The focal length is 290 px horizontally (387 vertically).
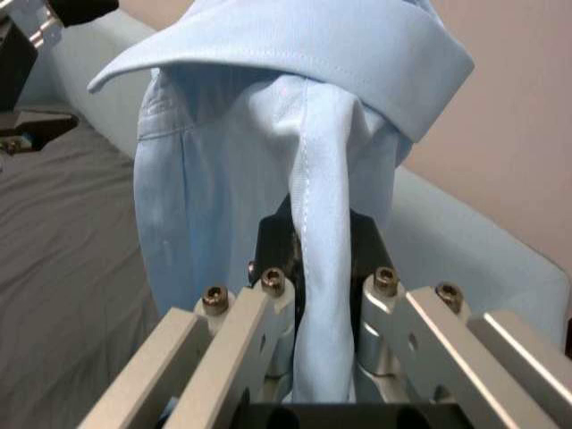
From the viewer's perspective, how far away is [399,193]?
0.627 meters

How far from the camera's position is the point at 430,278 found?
0.591 metres

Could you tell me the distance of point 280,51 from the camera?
12.4 cm

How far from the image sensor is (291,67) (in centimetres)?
12.1

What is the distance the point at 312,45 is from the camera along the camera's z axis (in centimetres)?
12.1
